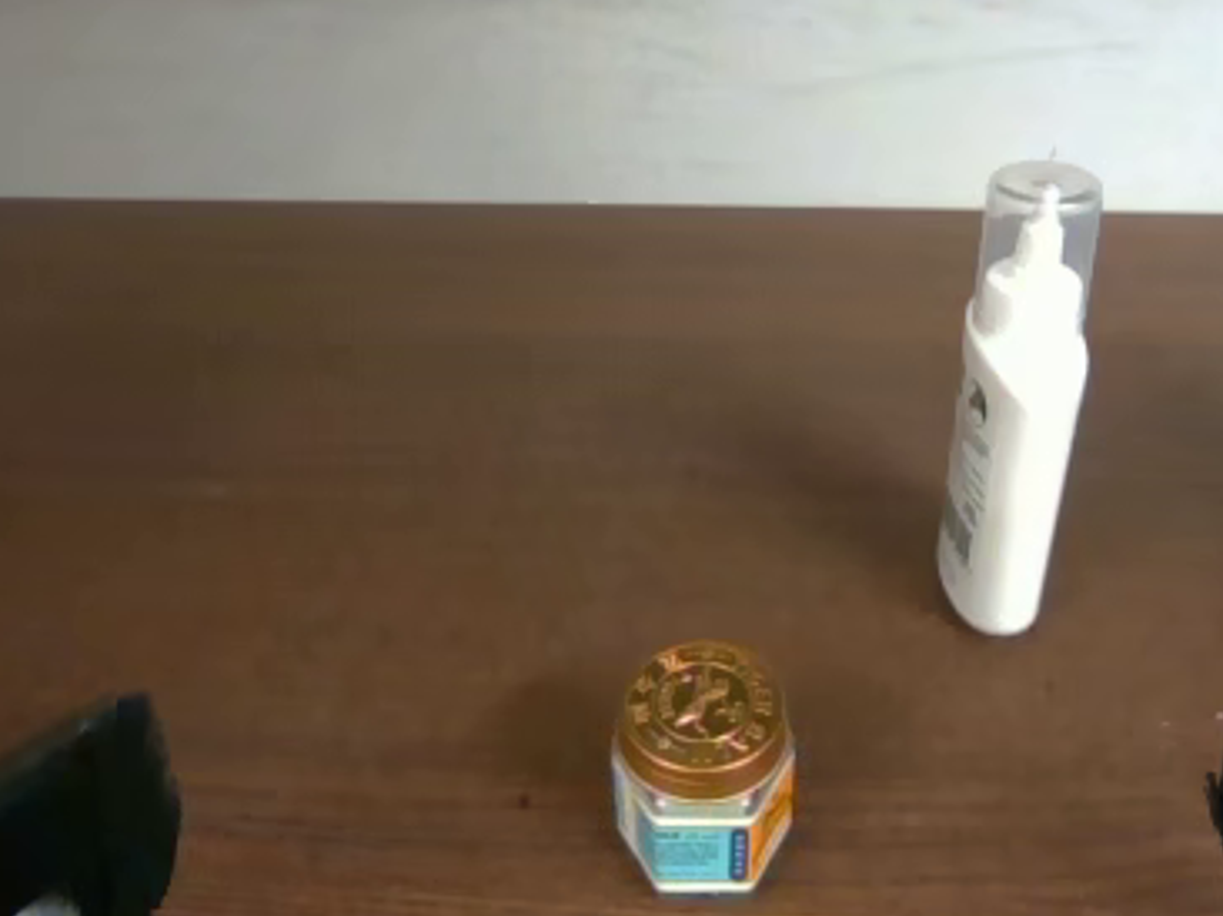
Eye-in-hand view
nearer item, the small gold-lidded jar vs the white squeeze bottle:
small gold-lidded jar
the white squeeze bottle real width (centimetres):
3
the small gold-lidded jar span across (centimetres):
4
